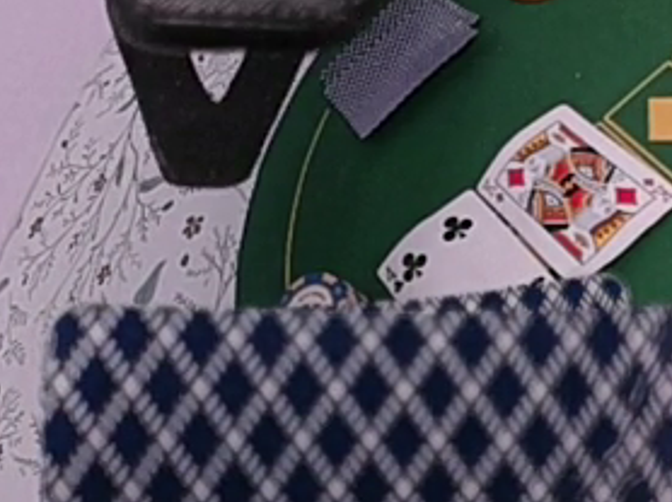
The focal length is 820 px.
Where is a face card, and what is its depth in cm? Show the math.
Position in the image: (569, 189)
Opposite edges: (525, 242), (619, 148)
Apparent size = sqrt((619 - 525)^2 + (242 - 148)^2) = 133 px
True size ≈ 6.0 cm
Distance = focal length * true size / apparent size = 820 * 6.0 / 133 = 37.0 cm
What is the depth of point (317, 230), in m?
0.430
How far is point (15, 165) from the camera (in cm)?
61.8
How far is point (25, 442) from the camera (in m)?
0.490
